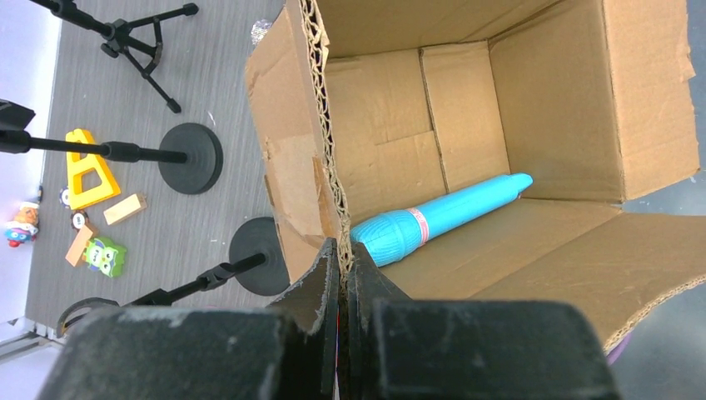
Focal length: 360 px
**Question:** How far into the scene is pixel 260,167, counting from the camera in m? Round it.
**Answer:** 0.53 m

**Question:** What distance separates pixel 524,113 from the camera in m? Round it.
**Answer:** 0.39 m

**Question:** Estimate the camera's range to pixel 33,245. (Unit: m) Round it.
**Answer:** 0.65 m

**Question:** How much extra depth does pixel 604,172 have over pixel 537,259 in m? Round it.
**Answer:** 0.06 m

